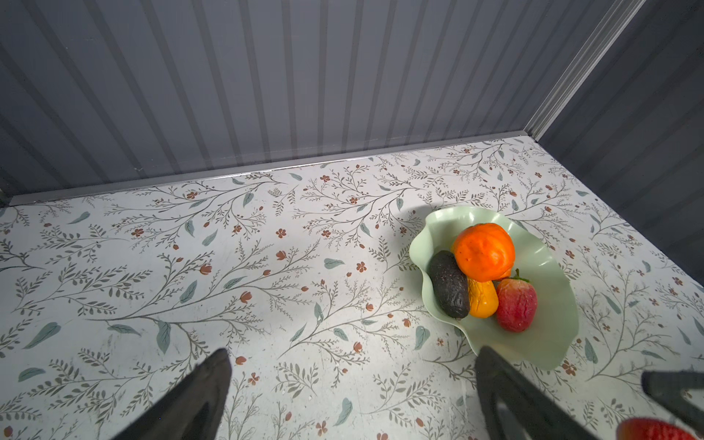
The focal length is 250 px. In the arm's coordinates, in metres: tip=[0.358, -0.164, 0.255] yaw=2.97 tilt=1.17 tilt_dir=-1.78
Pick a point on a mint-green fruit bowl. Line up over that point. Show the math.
Mint-green fruit bowl: pixel (541, 343)
Where the gripper would land: (328, 417)
Offset right in the picture ≈ 0.264 m
Offset up in the picture ≈ 0.067 m
Picture right, in the arm's axes = (cos(yaw), sin(yaw)) = (cos(2.97), sin(2.97)) = (-0.985, 0.171)
Picture up, in the arm's axes = (-sin(yaw), cos(yaw)) = (-0.171, -0.985)
Move = offset right × picture right + offset up × picture up = 0.264 × (-0.985, 0.171) + 0.067 × (-0.171, -0.985) = (-0.271, -0.021) m
Target = tip + move = (0.358, -0.164) + (-0.271, -0.021) = (0.087, -0.185) m
Length of the move = √((-0.271)² + (-0.021)²) = 0.272 m
Lined up before the move (within 0.02 m)? 0.272 ≥ 0.02, so no
